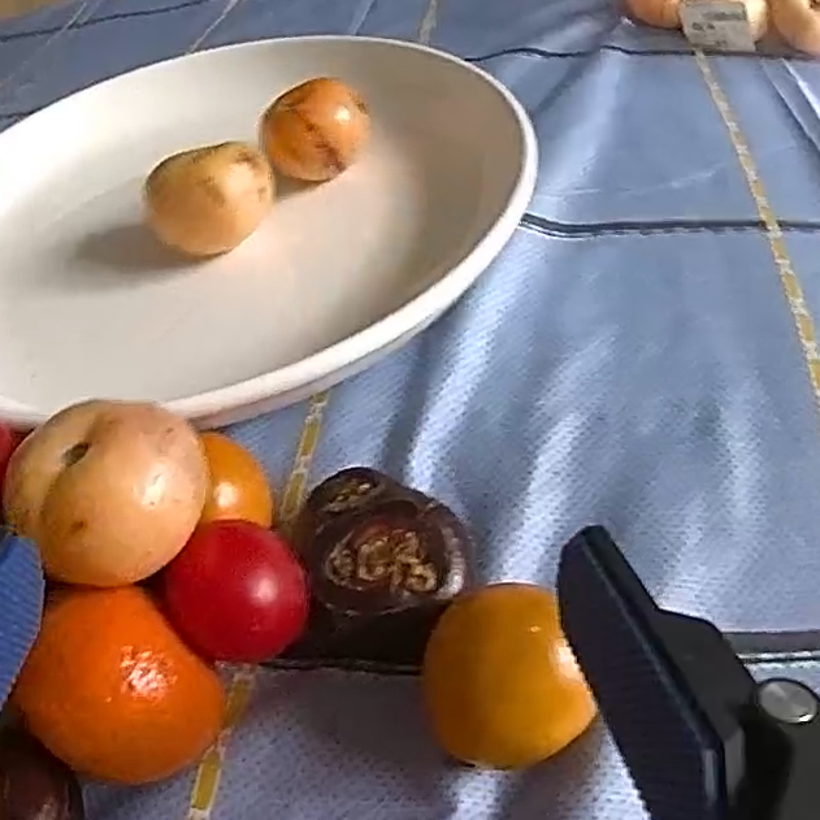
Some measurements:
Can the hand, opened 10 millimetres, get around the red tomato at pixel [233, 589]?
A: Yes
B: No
B: No
